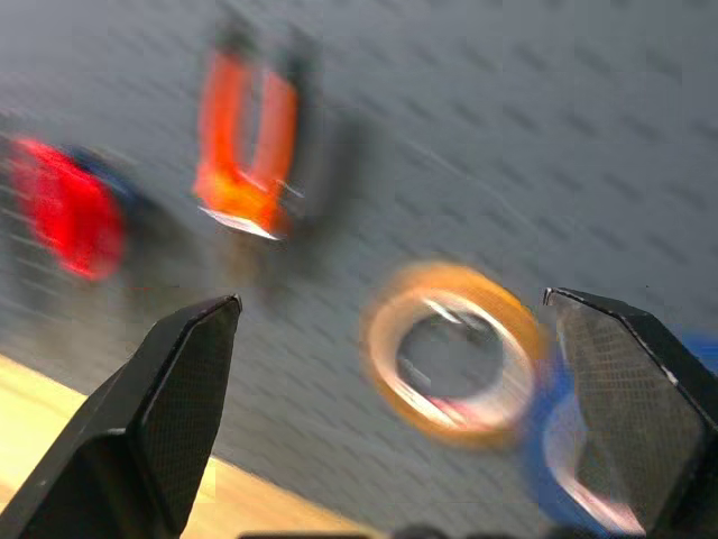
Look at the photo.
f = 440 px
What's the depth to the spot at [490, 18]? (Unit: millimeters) Roughly 181 millimetres.
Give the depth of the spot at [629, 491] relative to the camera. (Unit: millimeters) Maybe 76 millimetres.
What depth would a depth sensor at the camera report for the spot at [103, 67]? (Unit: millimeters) About 258 millimetres from the camera.
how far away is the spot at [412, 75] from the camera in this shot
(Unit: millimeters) About 200 millimetres from the camera.
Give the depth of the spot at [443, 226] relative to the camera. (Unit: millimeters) The spot at [443, 226] sits about 213 millimetres away.
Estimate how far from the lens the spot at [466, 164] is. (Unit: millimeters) It's 205 millimetres away.
